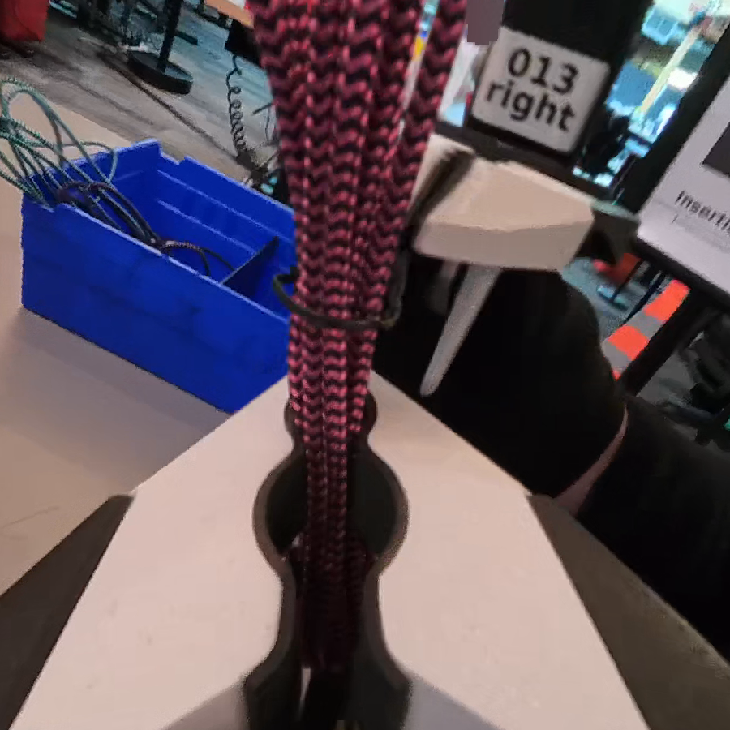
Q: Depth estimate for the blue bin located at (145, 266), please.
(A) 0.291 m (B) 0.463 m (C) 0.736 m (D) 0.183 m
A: (B) 0.463 m
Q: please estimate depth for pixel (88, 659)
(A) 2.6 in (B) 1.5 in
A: (A) 2.6 in
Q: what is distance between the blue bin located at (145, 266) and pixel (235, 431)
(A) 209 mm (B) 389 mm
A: (B) 389 mm
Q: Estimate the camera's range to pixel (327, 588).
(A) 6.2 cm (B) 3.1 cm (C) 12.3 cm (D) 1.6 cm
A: (C) 12.3 cm
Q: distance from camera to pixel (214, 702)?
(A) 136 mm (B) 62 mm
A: (B) 62 mm
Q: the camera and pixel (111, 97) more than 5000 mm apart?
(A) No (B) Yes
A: (A) No
